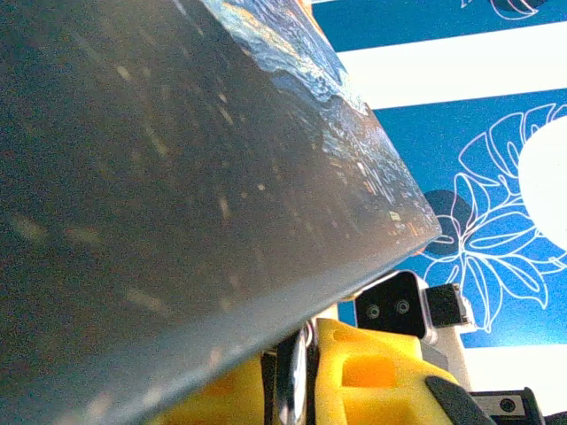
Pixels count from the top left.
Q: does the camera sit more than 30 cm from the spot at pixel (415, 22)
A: yes
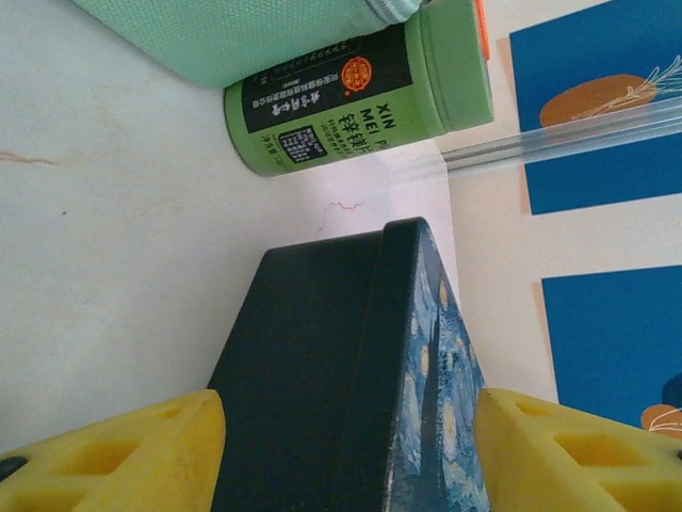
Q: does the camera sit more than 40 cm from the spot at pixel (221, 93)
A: no
